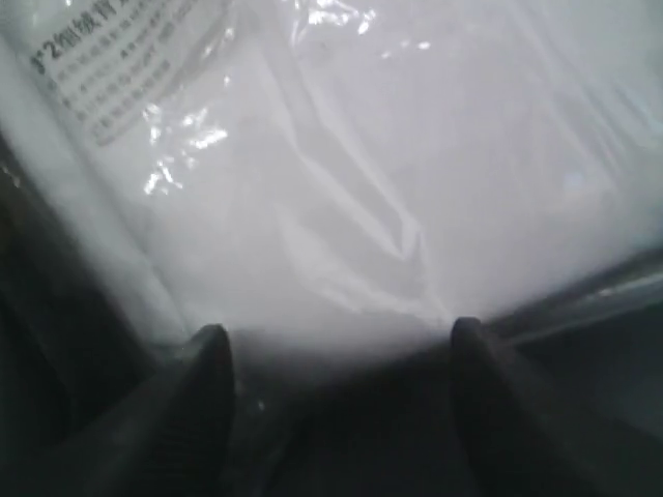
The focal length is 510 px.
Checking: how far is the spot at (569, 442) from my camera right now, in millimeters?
Its depth is about 69 mm.

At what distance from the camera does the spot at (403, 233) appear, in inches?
Roughly 5.6 in from the viewpoint.

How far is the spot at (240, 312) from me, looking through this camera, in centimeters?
Around 13.9 cm.

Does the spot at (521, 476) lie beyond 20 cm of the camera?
no

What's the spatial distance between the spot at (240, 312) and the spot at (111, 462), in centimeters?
7.1 cm

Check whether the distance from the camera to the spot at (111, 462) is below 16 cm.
yes

